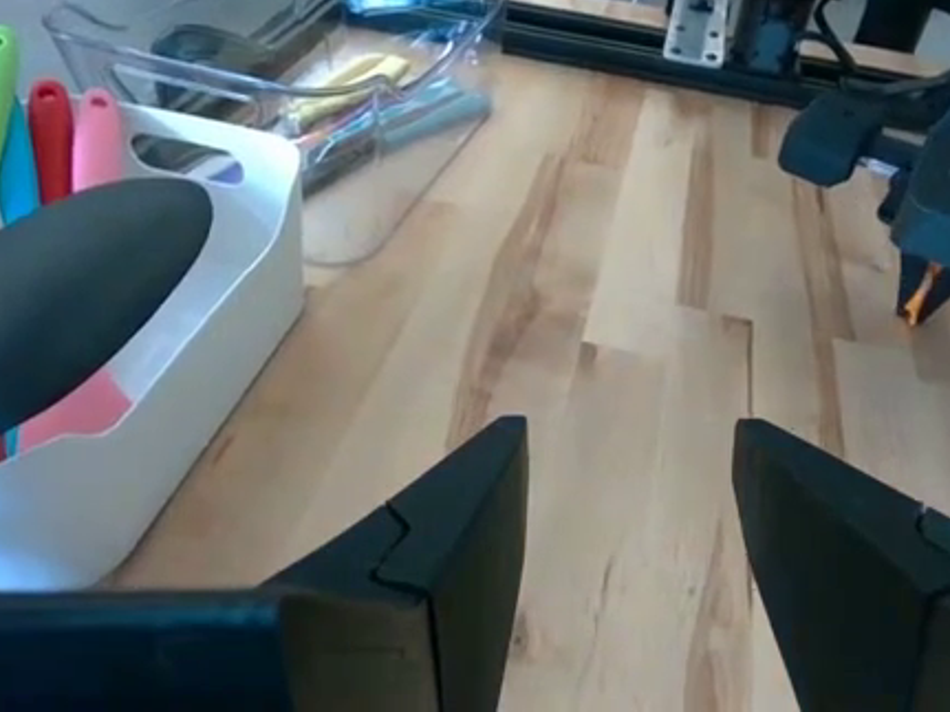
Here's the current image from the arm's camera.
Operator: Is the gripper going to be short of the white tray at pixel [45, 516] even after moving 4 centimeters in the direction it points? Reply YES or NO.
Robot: YES
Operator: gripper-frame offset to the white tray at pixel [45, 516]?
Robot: Move 0.167 meters left, 0.072 meters down and 0.082 meters forward.
